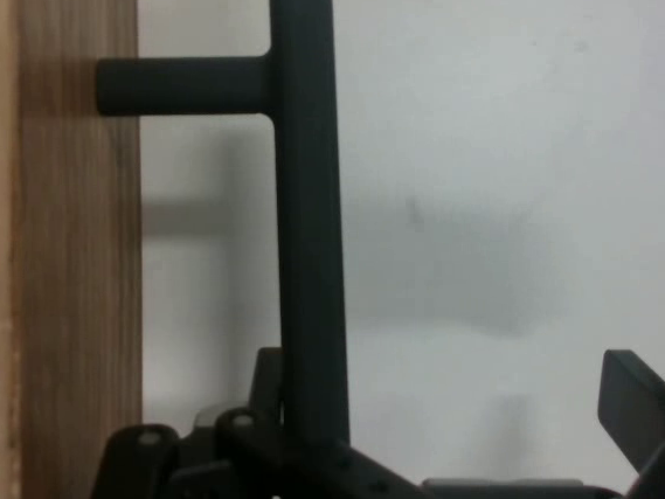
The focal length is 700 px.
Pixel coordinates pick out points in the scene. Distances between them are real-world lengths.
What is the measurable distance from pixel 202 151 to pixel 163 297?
2.08 inches

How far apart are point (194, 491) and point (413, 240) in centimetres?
14.9

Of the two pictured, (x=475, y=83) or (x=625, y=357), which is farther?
(x=475, y=83)

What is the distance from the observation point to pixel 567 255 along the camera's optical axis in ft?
0.825

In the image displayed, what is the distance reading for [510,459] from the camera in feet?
0.809

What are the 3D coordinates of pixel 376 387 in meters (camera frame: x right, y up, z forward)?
(0.015, -0.048, 0.245)

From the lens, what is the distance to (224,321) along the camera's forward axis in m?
0.244

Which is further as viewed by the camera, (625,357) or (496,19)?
(496,19)

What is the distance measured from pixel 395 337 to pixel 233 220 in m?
0.070

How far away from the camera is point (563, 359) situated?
0.249 m

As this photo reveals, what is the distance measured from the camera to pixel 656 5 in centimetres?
25.9

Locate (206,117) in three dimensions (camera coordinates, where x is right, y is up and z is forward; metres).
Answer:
(-0.044, 0.047, 0.248)

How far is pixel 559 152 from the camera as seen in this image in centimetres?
25.4

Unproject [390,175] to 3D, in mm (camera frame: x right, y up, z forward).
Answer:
(21, 26, 250)

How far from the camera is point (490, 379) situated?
0.248 metres

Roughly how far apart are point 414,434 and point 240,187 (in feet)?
0.343

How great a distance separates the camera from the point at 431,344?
0.247m

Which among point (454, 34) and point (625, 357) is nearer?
point (625, 357)

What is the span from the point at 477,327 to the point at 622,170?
7.7 cm

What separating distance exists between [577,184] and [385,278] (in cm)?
7.7

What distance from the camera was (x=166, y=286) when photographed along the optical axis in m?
0.243
